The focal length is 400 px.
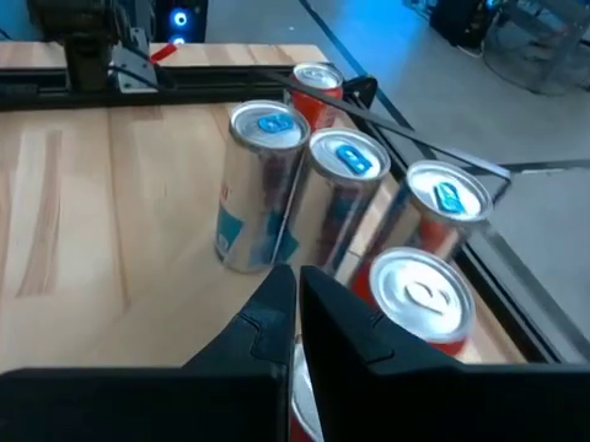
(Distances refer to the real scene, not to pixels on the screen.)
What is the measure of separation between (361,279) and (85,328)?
0.791 feet

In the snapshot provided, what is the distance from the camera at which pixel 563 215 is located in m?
2.055

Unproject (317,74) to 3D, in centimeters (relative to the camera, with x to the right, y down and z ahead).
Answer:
(2.4, -16.2, 44.1)

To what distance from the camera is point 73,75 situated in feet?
1.601

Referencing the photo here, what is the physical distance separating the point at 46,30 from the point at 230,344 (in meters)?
0.523

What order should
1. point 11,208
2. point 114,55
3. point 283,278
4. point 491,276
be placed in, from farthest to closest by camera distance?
point 114,55
point 491,276
point 11,208
point 283,278

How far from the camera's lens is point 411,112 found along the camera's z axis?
8.117 feet

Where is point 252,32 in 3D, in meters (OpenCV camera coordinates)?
(-0.306, -1.343, 2.806)

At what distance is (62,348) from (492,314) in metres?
0.402

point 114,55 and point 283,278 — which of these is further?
point 114,55

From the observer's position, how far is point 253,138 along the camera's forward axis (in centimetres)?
24.6

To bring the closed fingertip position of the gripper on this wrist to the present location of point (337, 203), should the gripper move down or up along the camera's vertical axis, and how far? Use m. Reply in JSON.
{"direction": "up", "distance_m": 0.029}

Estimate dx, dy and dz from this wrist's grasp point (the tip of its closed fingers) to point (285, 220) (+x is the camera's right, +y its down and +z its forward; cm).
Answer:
(-1.0, -1.8, 18.6)

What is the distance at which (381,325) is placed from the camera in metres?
0.072

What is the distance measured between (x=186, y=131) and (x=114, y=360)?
1.091 ft

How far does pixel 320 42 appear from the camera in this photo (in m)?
2.909

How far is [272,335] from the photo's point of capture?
67 millimetres

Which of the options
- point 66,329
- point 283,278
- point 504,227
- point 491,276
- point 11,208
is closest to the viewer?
point 283,278

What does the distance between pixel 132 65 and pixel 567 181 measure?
2444mm

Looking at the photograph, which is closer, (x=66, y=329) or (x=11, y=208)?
(x=66, y=329)

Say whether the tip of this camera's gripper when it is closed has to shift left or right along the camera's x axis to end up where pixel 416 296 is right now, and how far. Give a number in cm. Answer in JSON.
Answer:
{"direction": "right", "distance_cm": 5.7}

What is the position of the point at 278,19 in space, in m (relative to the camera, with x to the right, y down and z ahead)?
(-0.134, -1.568, 3.069)

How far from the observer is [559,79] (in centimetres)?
313.1

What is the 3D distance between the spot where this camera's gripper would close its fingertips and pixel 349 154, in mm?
161

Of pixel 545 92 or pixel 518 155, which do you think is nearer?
pixel 518 155

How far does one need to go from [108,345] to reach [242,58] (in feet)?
1.834

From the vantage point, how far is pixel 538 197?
2123 millimetres
